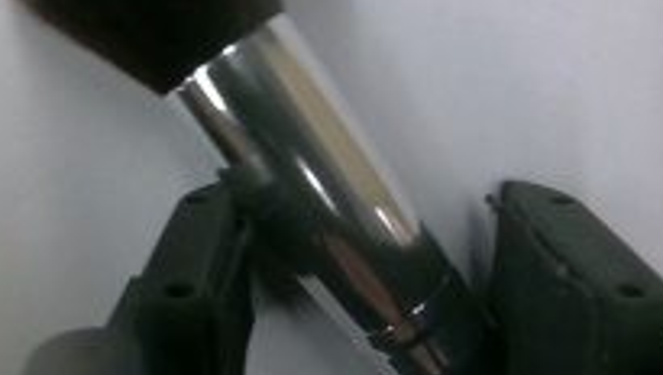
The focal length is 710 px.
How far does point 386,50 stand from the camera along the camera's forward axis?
104mm

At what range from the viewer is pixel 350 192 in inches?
2.99

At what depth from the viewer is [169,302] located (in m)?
0.065

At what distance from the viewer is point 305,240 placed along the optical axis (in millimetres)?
77

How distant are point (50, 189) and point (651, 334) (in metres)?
0.085

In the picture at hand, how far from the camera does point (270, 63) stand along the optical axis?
0.250 ft

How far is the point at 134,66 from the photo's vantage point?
8.9 centimetres

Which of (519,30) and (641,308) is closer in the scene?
(641,308)

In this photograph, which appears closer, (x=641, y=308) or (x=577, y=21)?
(x=641, y=308)

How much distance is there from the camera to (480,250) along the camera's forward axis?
4.33 inches

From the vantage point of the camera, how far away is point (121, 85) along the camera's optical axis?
0.341ft

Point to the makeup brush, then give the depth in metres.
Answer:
(273, 150), 0.074 metres

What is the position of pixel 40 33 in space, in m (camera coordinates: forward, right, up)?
(0.102, -0.043, 0.023)

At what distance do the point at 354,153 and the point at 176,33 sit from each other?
2.7cm

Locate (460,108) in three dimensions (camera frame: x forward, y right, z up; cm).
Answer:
(10.6, 1.9, 1.2)

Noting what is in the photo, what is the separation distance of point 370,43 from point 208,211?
0.038 metres

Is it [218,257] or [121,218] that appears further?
[121,218]
